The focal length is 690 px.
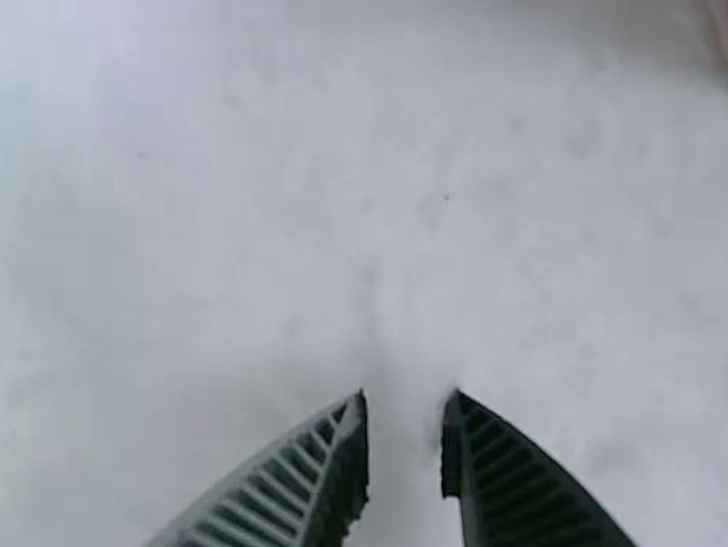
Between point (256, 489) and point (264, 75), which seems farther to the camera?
point (264, 75)

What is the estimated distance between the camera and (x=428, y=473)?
150 mm

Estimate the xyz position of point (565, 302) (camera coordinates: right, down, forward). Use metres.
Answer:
(0.045, 0.007, 0.154)

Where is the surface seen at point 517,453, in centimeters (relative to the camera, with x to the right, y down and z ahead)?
(2.5, 2.9, 11.2)

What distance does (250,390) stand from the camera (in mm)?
165

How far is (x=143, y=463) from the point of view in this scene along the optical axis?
0.545 ft

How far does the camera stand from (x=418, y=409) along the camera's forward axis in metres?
0.156

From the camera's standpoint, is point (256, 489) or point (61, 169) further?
point (61, 169)

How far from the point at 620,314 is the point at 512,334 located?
24 mm

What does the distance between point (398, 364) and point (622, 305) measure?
2.05 inches

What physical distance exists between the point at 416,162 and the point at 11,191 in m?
0.101

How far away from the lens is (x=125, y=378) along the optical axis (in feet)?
0.554

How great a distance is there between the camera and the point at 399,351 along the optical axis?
160 millimetres

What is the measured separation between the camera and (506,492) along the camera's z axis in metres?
0.103

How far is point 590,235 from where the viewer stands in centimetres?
15.3

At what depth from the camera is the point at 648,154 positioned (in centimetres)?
15.2

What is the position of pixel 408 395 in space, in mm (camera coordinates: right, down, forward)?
(10, 28, 158)

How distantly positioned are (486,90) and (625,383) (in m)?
0.073

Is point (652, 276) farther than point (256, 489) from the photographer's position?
Yes

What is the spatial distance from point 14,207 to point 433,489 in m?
0.123
